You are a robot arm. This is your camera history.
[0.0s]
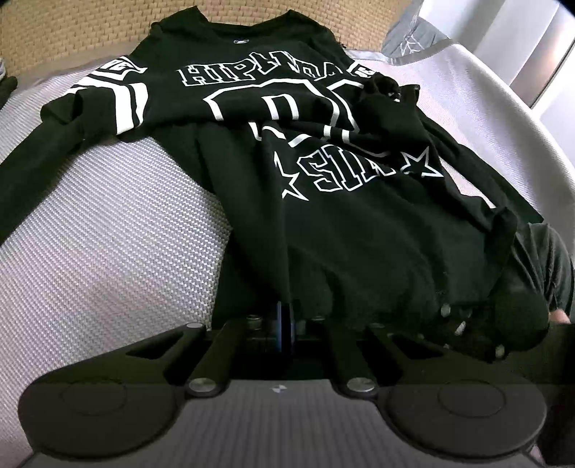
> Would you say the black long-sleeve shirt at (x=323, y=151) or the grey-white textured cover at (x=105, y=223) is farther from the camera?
the black long-sleeve shirt
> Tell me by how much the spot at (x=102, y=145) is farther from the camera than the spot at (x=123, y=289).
around 5.3 centimetres
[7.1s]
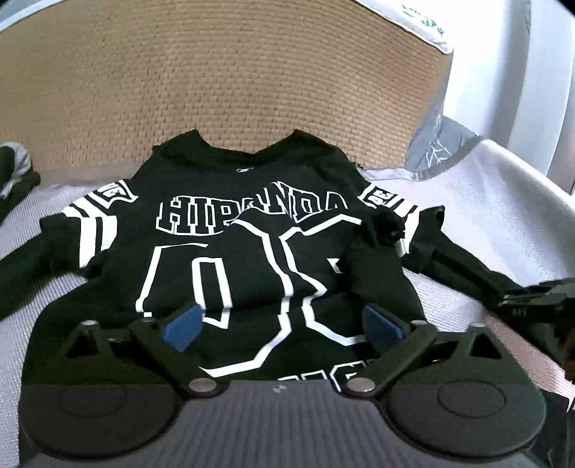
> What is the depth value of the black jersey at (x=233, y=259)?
around 25.8 centimetres
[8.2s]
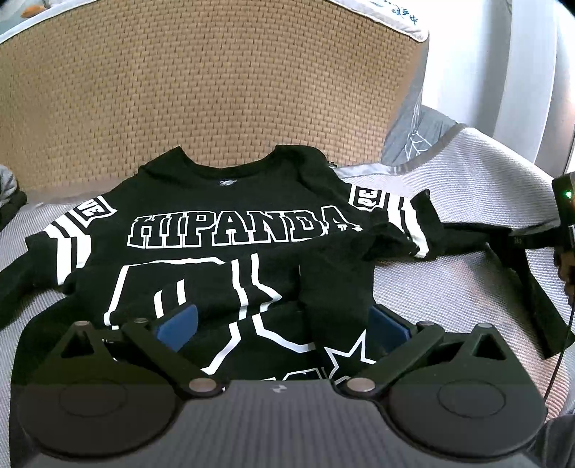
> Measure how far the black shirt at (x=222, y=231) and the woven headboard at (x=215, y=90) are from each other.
around 26.5 centimetres
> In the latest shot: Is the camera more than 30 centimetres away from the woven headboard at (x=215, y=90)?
yep
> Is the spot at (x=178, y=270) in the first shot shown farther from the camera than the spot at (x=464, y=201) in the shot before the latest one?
nope
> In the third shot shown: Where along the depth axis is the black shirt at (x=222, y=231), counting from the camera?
around 33.4 centimetres
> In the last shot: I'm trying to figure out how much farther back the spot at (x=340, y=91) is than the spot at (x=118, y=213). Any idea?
around 12.9 centimetres
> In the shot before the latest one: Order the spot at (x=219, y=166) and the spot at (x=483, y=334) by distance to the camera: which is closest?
the spot at (x=483, y=334)
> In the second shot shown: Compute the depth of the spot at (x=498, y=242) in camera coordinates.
around 35.6 centimetres
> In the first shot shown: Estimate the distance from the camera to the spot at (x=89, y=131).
around 20.3 centimetres
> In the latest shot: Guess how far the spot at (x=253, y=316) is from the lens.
around 22.2 centimetres
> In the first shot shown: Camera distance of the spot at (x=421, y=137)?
around 26.3 centimetres
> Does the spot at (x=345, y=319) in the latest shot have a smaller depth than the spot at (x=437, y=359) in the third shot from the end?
nope
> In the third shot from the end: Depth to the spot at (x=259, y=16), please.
around 37.9 centimetres
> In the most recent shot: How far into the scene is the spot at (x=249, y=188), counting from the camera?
around 42.8 centimetres
